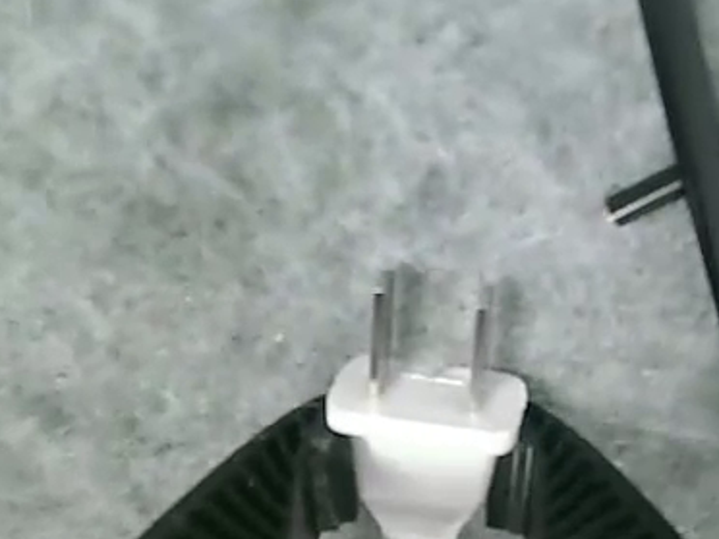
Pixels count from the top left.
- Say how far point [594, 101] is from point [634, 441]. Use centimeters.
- That's roughly 4.9 cm.
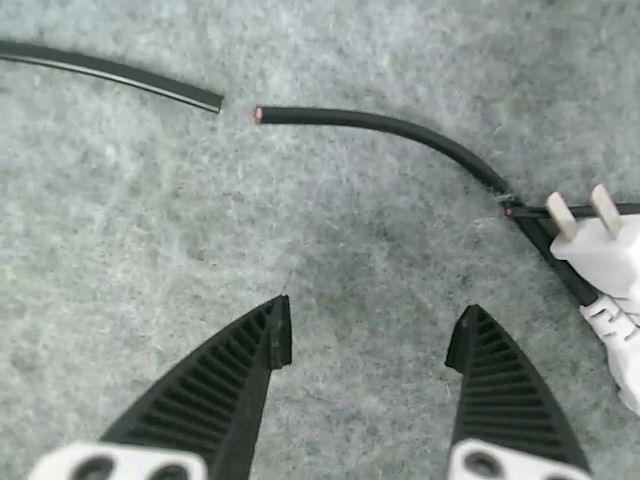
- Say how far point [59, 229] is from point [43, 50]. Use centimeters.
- That's roughly 5.1 cm.
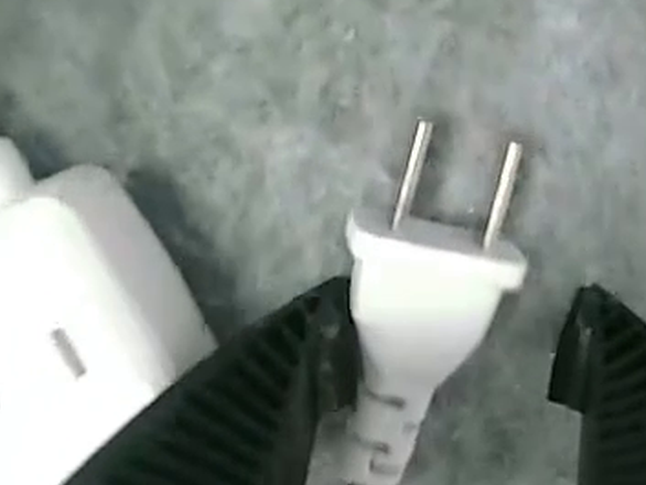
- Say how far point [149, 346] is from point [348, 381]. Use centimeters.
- That's roughly 2.7 cm.
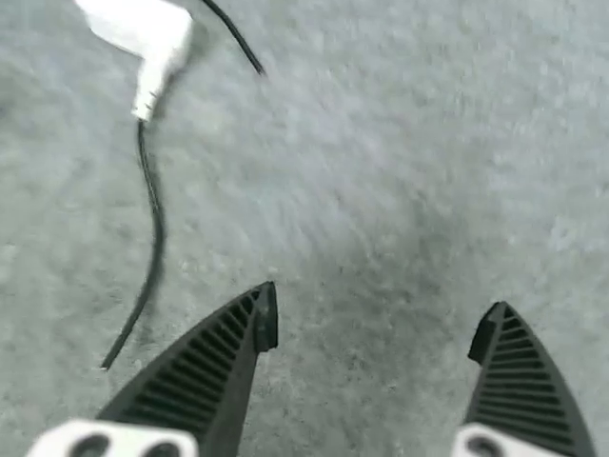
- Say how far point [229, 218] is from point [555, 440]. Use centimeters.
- That's roughly 18.1 cm.
